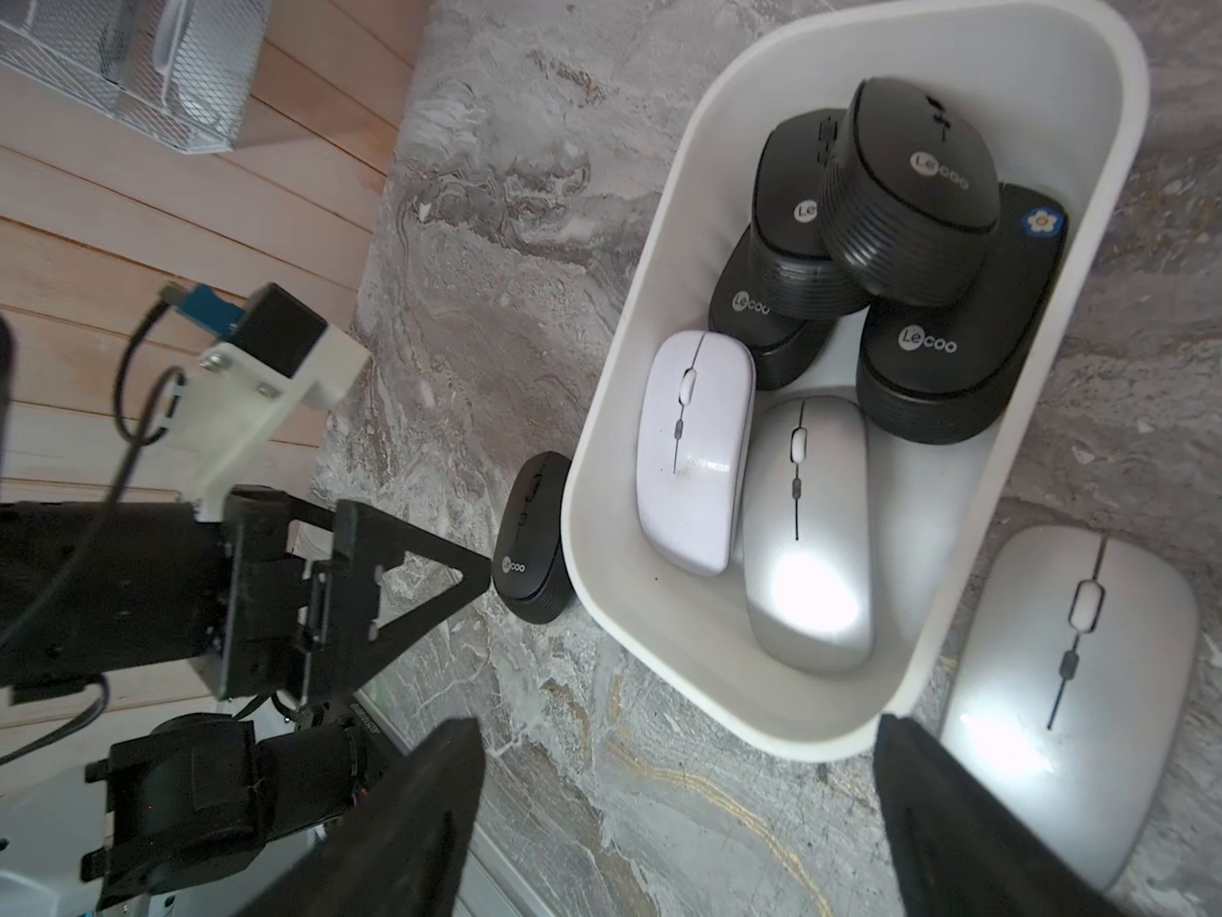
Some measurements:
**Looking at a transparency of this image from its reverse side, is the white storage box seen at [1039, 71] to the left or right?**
left

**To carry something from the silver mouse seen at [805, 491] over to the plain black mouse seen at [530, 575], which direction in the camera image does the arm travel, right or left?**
left

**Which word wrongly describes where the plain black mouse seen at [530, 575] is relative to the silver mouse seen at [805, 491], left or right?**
right

